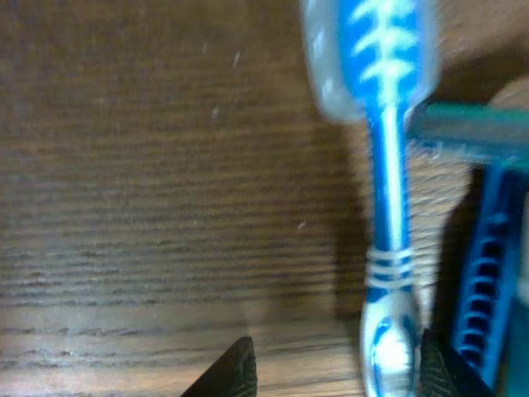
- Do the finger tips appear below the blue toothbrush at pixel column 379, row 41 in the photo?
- yes
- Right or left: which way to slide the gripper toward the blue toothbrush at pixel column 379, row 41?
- right
